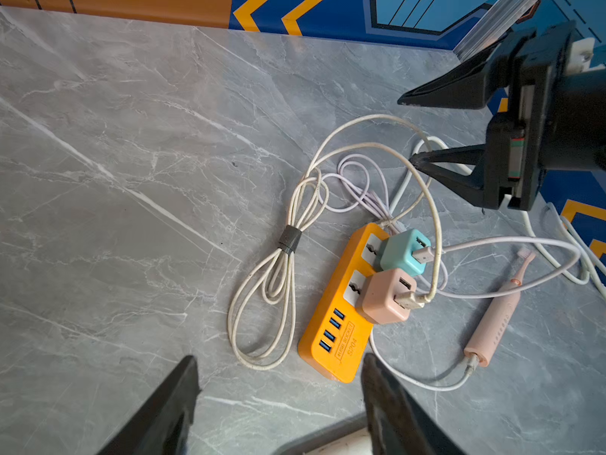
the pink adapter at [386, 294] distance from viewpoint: 23.2 centimetres
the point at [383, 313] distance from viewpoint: 23.1 centimetres
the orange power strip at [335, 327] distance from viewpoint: 24.8 centimetres
